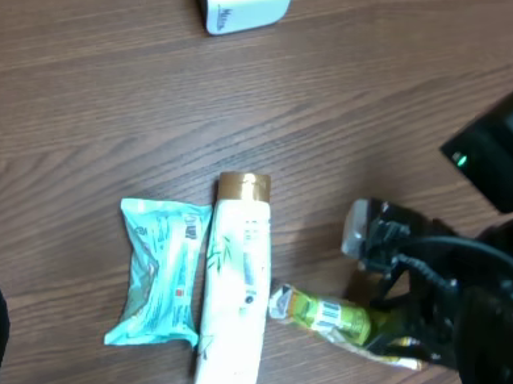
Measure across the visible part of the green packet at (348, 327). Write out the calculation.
Actual size ≈ 3.8 cm
Opposite edges: (342, 347), (356, 306)
Size in the image = √((356 - 342)² + (347 - 306)²) = 43 px
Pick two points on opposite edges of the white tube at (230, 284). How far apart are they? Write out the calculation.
Actual size ≈ 5.5 cm
Opposite edges: (206, 282), (269, 289)
Size in the image = √((269 - 206)² + (289 - 282)²) = 63 px
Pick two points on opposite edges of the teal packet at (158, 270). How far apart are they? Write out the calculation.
Actual size ≈ 12.1 cm
Opposite edges: (150, 342), (166, 201)
Size in the image = √((166 - 150)² + (342 - 201)²) = 142 px
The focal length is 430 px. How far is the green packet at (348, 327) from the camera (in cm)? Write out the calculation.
Depth = focal length × actual size / size in the image = 430 × 3.8 / 43 = 38.0 cm
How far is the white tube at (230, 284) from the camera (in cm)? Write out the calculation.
Depth = focal length × actual size / size in the image = 430 × 5.5 / 63 = 37.5 cm
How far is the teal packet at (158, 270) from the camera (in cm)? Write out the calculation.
Depth = focal length × actual size / size in the image = 430 × 12.1 / 142 = 36.6 cm
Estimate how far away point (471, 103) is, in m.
0.487
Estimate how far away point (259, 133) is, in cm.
44.2
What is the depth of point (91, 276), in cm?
39.1
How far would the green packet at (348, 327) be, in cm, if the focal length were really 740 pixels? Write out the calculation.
Depth = focal length × actual size / size in the image = 740 × 3.8 / 43 = 65.4 cm
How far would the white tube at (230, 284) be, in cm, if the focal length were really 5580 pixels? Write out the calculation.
Depth = focal length × actual size / size in the image = 5580 × 5.5 / 63 = 487.1 cm
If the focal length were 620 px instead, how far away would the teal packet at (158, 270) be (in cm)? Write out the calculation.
Depth = focal length × actual size / size in the image = 620 × 12.1 / 142 = 52.8 cm
